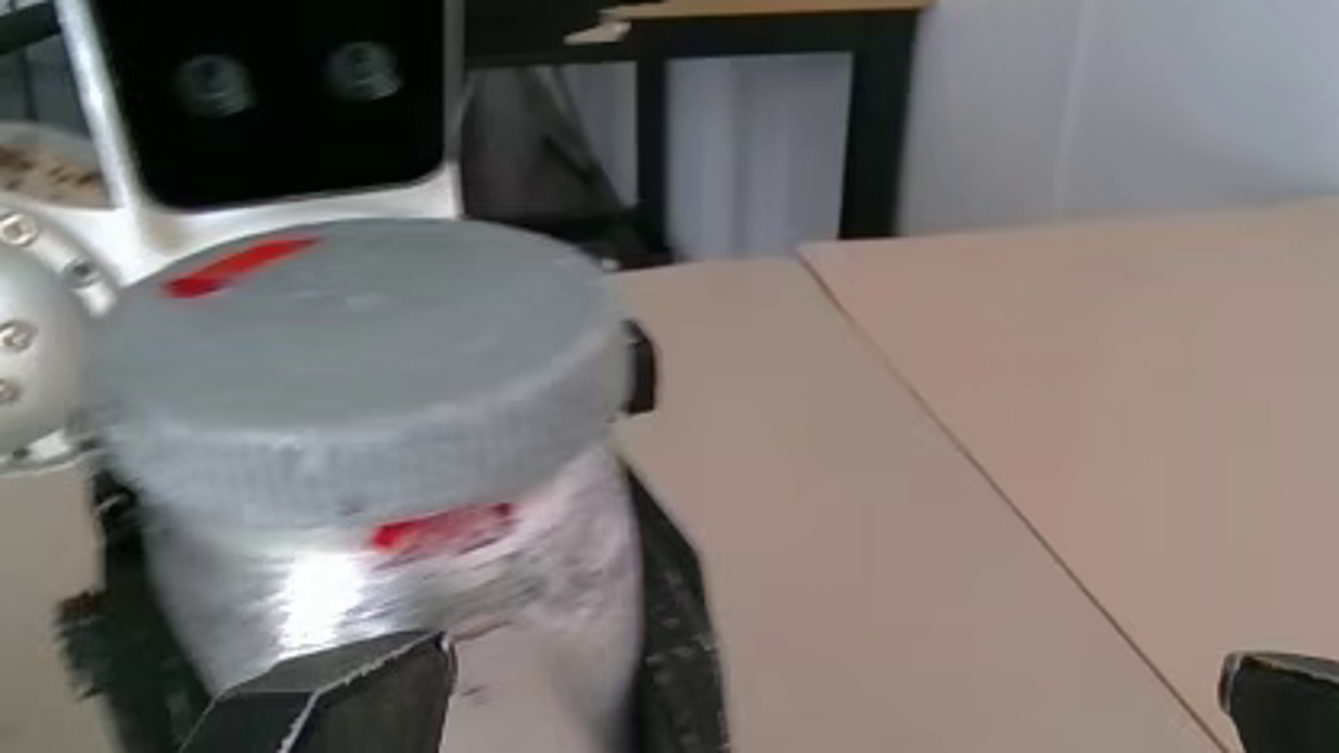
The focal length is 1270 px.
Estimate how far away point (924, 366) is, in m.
0.593
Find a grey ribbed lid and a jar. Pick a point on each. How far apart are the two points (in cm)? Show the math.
Grey ribbed lid: at (395, 363), depth ≈ 11.4 cm
Jar: at (353, 418), depth ≈ 10.6 cm
Difference across the image ≈ 0.6 cm
Depth difference = 11.4 - 10.6 = 0.8 cm
Distance = √(difference across the image² + depth difference²) = √(0.6² + 0.8²) = 1.0 cm
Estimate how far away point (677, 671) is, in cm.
14.5
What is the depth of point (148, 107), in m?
0.150
